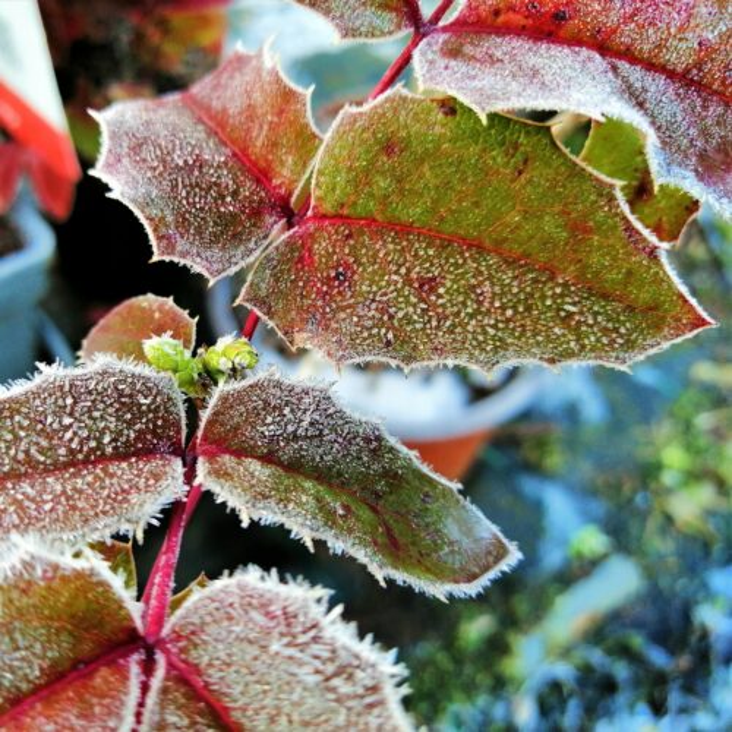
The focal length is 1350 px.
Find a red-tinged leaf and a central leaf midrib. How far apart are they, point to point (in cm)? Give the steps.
Red-tinged leaf: at (464, 249), depth ≈ 18.3 cm
Central leaf midrib: at (486, 249), depth ≈ 18.2 cm
Gap across the image ≈ 0.3 cm
Depth gap = 18.3 - 18.2 = 0.1 cm
Straight-line distance = √(gap across the image² + depth gap²) = √(0.3² + 0.1²) = 0.3 cm
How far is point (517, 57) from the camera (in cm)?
18.3
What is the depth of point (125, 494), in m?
0.17
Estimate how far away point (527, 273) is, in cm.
18.1
